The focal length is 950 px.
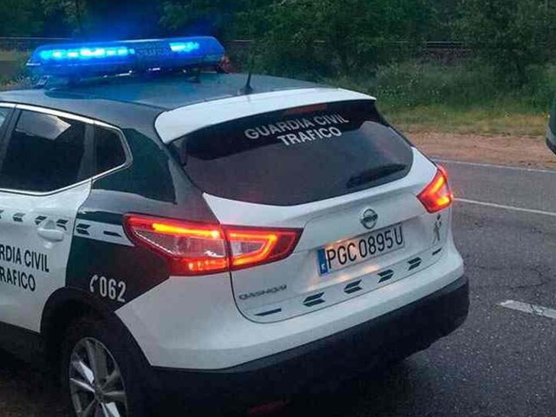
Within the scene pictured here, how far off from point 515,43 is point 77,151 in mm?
20620

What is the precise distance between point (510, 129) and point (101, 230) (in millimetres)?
16250

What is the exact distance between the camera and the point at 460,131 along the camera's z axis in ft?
62.7

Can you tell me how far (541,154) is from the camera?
15222mm

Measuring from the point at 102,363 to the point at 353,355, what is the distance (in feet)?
3.53

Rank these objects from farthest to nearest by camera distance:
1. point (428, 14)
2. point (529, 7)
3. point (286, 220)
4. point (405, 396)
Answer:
point (428, 14) > point (529, 7) > point (405, 396) > point (286, 220)

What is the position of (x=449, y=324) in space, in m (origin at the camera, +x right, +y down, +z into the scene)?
(0.80, 0.54, 4.39)

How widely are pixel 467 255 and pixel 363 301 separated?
13.3ft

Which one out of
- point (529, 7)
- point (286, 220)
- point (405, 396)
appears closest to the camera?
point (286, 220)

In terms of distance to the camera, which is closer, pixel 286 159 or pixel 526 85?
pixel 286 159

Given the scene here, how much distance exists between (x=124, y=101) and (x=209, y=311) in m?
1.18

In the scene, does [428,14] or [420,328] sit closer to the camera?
[420,328]

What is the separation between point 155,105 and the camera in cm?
421

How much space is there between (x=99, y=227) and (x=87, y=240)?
0.10m

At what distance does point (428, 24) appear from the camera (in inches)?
1224

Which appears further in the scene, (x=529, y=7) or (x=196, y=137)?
(x=529, y=7)

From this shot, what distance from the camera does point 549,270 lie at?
23.6 ft

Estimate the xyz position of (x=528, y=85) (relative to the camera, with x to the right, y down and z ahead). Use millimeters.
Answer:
(6288, -3093, 23583)

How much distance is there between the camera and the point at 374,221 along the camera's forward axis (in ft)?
13.3

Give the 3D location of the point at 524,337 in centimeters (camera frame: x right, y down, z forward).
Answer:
(146, 77, 556)

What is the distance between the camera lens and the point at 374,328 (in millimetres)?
3979

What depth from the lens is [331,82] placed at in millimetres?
27230

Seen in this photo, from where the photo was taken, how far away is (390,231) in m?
4.17
